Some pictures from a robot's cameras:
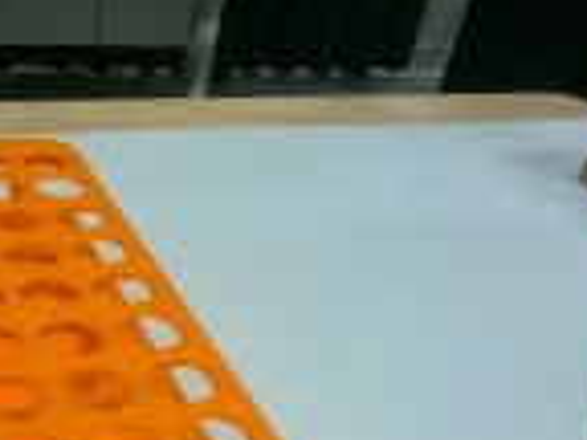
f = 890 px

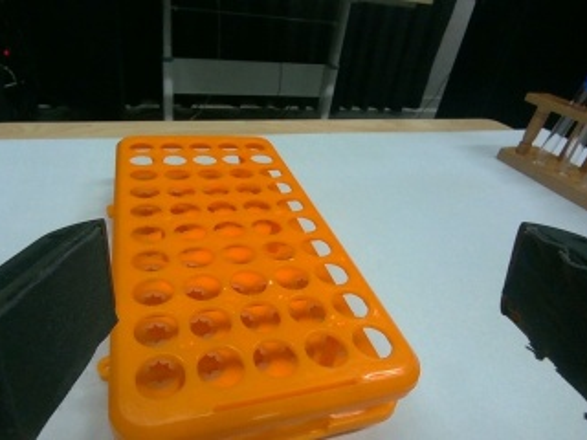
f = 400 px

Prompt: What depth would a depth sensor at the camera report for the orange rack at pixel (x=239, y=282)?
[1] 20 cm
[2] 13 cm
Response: [1] 20 cm

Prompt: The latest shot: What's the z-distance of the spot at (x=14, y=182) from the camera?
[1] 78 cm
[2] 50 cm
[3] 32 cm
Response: [3] 32 cm

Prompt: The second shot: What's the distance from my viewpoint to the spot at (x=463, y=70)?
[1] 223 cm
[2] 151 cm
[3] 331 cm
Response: [2] 151 cm

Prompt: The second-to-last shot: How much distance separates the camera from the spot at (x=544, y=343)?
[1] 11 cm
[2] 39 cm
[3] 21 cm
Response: [2] 39 cm

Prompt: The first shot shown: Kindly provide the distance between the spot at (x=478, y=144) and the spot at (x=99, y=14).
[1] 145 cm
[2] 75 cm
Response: [1] 145 cm

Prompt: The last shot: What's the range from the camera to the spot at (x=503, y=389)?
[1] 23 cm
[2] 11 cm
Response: [1] 23 cm

